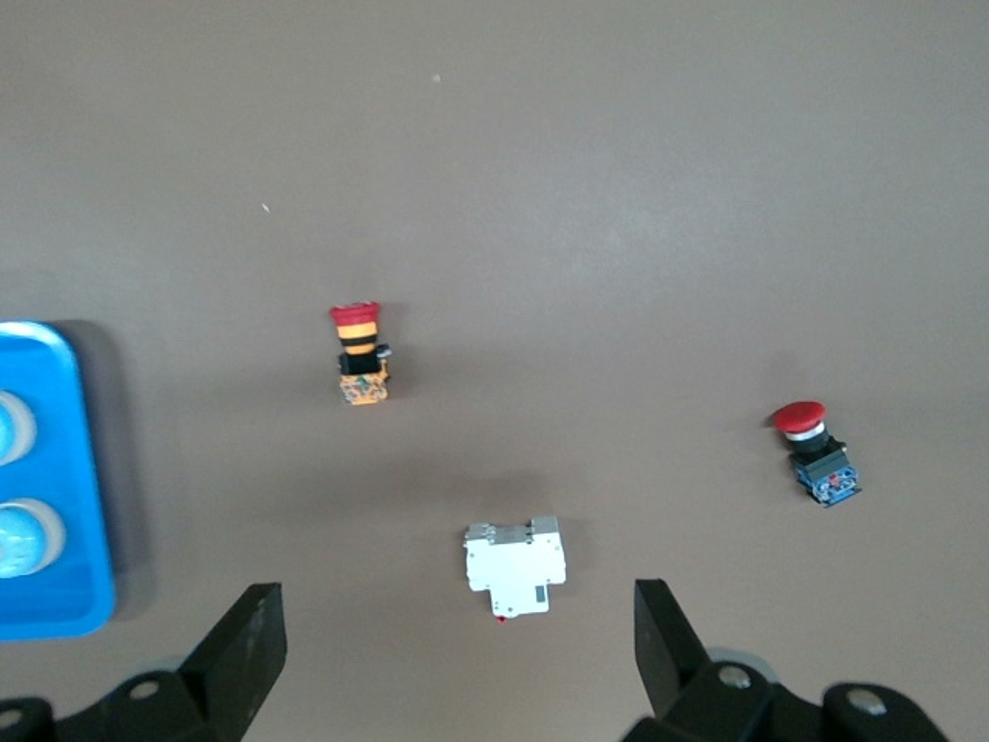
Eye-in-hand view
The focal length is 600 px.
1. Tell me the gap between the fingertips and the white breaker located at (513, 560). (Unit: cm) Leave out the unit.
32.0
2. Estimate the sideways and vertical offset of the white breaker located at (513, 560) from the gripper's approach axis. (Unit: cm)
right by 2.6, then down by 12.2
